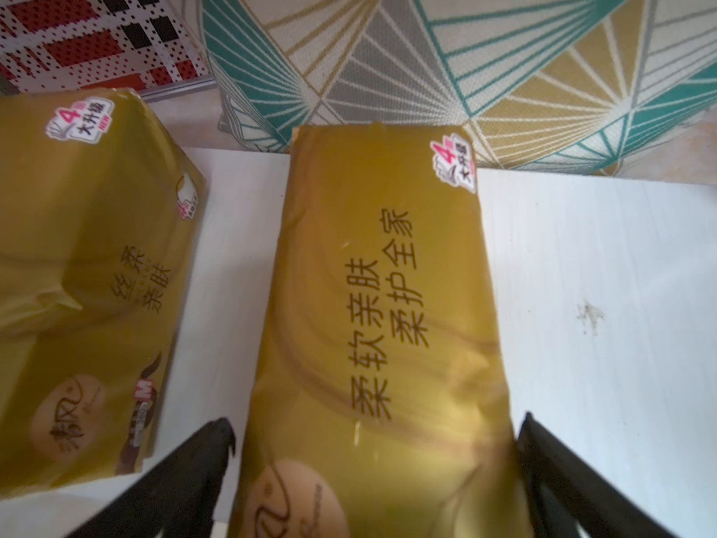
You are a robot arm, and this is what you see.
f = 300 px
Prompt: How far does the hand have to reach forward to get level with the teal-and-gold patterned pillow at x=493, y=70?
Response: 9.1 cm

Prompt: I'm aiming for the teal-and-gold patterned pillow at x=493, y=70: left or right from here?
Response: Right

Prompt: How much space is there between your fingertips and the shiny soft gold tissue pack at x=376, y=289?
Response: 4.5 cm

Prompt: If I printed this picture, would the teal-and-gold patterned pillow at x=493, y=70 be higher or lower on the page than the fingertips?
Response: Higher

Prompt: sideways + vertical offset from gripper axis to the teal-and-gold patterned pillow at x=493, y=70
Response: 5.4 cm to the right / 10.0 cm up

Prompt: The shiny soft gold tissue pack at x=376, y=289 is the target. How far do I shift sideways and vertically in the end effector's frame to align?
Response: 0.2 cm to the right / 4.3 cm up

